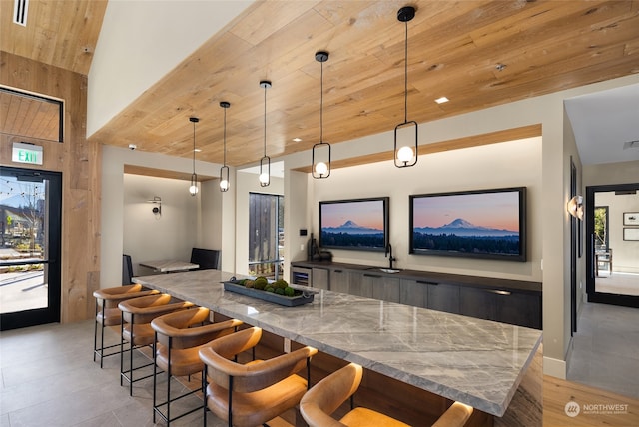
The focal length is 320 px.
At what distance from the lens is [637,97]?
307 centimetres

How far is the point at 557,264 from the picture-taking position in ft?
10.2

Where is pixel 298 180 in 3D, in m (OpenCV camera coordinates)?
(-0.41, -0.62, 6.04)

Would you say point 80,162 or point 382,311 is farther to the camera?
point 80,162

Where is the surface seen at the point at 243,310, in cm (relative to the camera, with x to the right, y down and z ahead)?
(-54, 69, 227)

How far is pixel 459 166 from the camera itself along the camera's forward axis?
14.8 ft

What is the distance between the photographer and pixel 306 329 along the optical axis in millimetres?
1859

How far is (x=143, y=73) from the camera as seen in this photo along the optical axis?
3.17 metres

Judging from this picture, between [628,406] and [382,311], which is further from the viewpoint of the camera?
[628,406]

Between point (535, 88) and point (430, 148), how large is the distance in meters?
1.37

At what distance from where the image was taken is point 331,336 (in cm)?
175

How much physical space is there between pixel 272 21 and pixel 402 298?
3579 mm

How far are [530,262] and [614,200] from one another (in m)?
6.00

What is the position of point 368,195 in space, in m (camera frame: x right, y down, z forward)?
(0.85, -0.31, 5.52)

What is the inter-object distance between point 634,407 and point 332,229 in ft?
14.0

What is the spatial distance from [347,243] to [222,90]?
136 inches

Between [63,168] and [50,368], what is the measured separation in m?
2.92

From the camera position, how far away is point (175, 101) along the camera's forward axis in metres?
3.36

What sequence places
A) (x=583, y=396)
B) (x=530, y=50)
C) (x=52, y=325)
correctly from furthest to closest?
(x=52, y=325), (x=583, y=396), (x=530, y=50)

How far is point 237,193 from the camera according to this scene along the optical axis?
23.4ft

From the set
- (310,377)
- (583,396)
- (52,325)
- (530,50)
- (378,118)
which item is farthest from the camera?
(52,325)

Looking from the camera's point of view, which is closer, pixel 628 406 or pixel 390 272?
pixel 628 406

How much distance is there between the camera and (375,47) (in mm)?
2352
